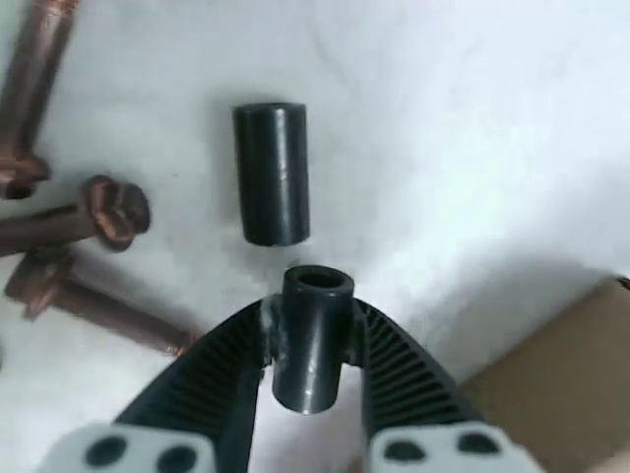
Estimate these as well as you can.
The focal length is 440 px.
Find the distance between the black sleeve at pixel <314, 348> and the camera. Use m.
Approximately 0.114 metres
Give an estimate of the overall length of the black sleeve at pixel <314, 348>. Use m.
Approximately 0.040 metres
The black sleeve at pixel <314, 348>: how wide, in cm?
Approximately 2.2 centimetres
